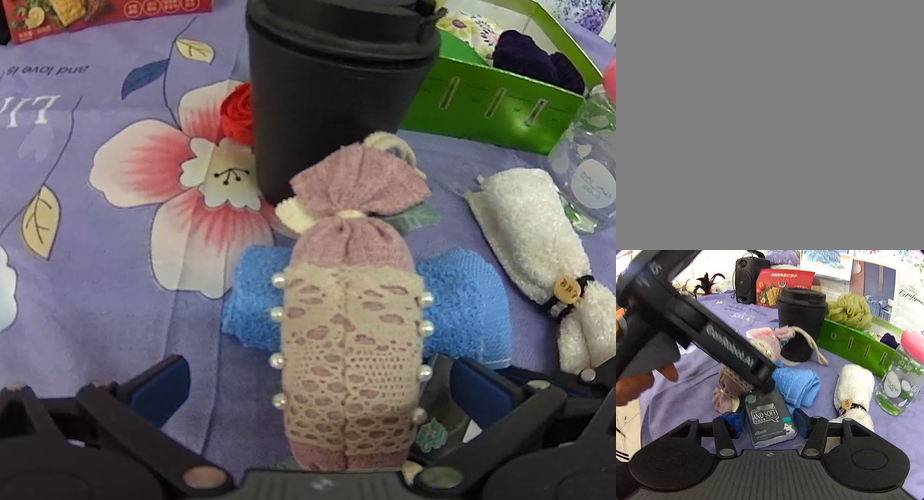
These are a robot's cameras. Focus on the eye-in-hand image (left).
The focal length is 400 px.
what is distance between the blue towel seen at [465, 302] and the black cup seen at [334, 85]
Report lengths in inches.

3.9 inches

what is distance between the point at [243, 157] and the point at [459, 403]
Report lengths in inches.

7.0 inches

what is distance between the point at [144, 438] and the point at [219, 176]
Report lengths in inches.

6.8 inches

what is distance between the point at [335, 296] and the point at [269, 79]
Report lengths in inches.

3.6 inches

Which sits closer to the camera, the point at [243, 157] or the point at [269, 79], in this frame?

the point at [269, 79]

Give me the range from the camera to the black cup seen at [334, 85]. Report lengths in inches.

5.6 inches

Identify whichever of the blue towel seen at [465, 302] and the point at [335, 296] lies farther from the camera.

the blue towel seen at [465, 302]

